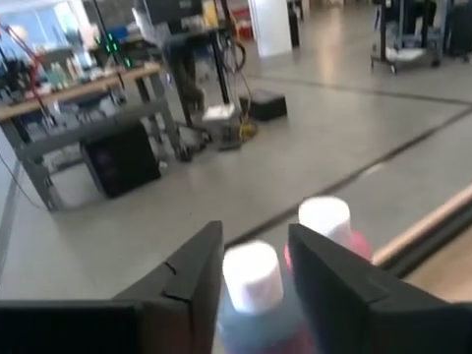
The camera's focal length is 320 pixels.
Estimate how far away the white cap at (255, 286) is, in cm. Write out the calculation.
True size: about 3.2 cm
Edge pixels: (245, 244), (262, 312)
Size in pixels = sqrt((262 - 245)^2 + (312 - 244)^2) = 70 px
Distance from the camera = focal length * true size / size in pixels = 320 * 3.2 / 70 = 14.6 cm
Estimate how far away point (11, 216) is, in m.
2.545
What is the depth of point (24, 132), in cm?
229.1
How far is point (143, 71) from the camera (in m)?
2.400
